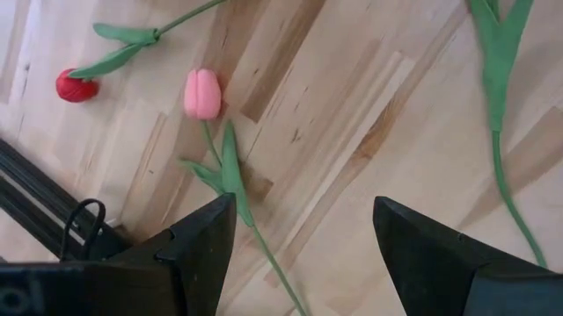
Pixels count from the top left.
<question>If the image were rotated by four quarter turns, would the leaf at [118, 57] sit on the right or left?</question>
<answer>left</answer>
<question>Want the leaf farther from the image centre? Push it from which side, right or left?</question>
<answer>right</answer>
